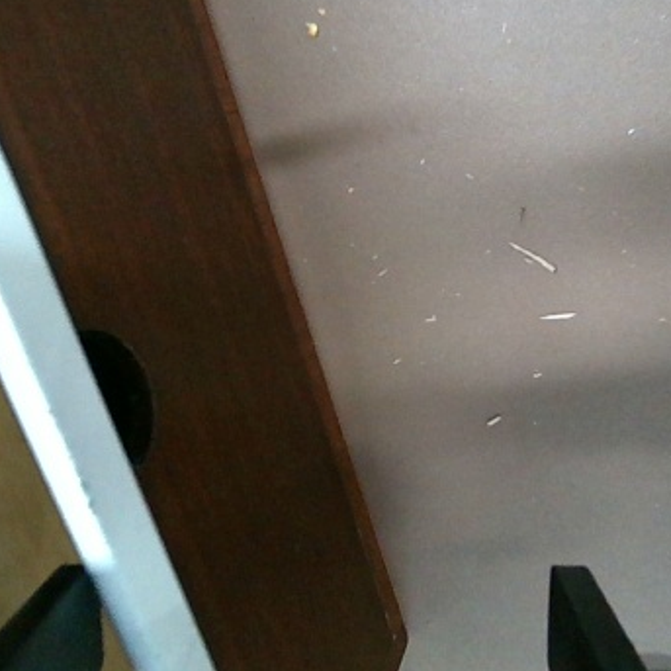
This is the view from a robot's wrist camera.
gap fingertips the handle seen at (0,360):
8 cm.
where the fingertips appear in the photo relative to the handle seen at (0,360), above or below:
Below.
